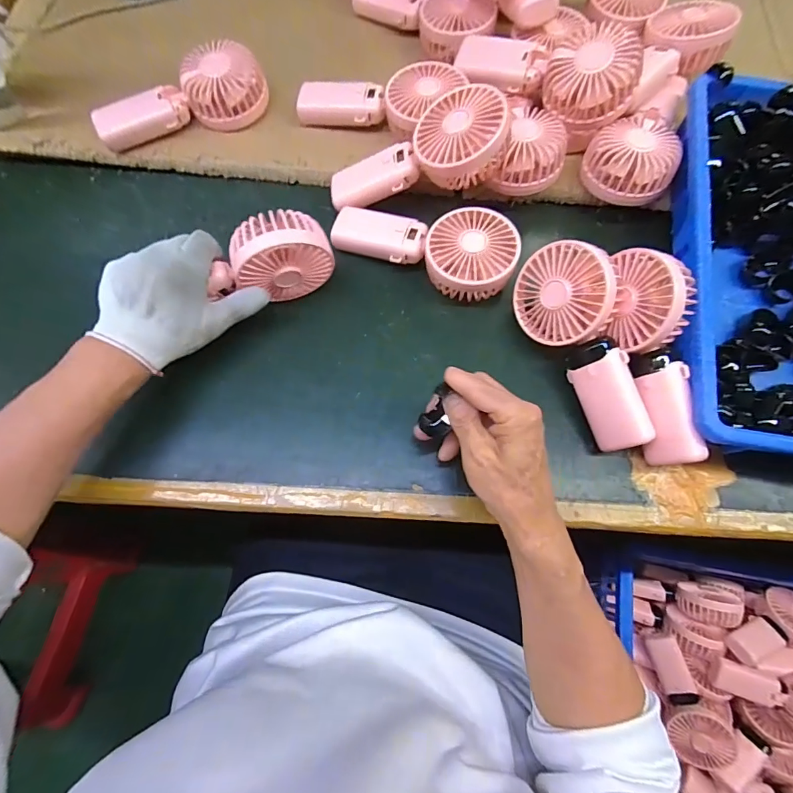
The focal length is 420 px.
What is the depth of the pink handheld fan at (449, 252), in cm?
41.8
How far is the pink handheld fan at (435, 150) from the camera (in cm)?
41.9
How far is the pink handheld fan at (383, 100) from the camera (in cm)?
46.1
